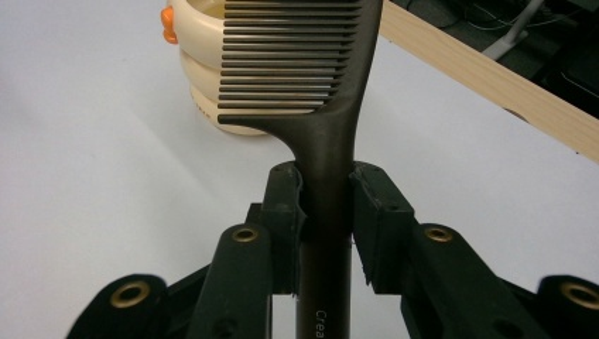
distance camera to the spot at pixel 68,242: 20.1 centimetres
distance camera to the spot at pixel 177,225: 21.1 centimetres
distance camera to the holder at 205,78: 20.4 centimetres
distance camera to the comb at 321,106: 9.2 centimetres
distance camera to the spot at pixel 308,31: 9.0 centimetres
